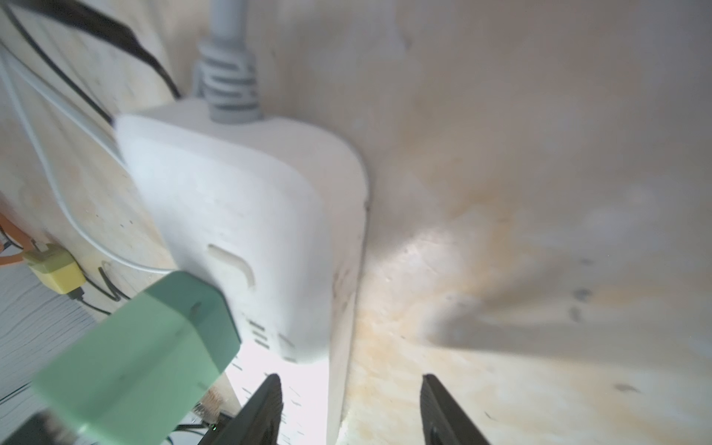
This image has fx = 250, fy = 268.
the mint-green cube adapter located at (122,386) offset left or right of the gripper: 0.067 meters left.
